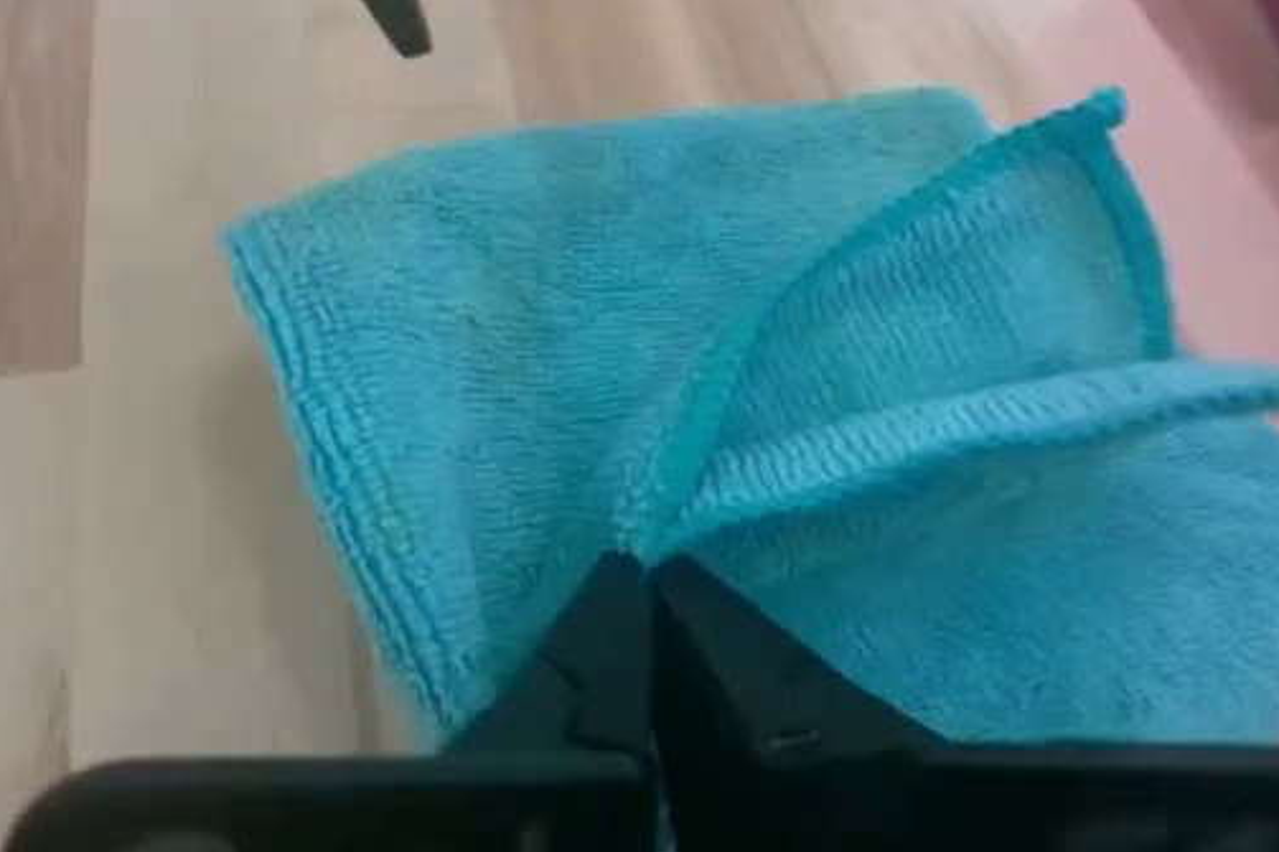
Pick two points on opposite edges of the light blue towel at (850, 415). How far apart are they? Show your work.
Real size ≈ 13.6 cm
Edge pixels: (291, 415), (1252, 415)
Size in pixels = 1252 − 291 = 961 px
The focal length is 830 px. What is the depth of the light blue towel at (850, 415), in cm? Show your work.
Depth = focal length × real size ÷ size in pixels = 830 × 13.6 ÷ 961 = 11.7 cm
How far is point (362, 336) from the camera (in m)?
0.117
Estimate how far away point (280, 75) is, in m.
0.175
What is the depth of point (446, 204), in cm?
13.1
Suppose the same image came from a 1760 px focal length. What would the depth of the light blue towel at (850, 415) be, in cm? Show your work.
Depth = focal length × real size ÷ size in pixels = 1760 × 13.6 ÷ 961 = 24.9 cm
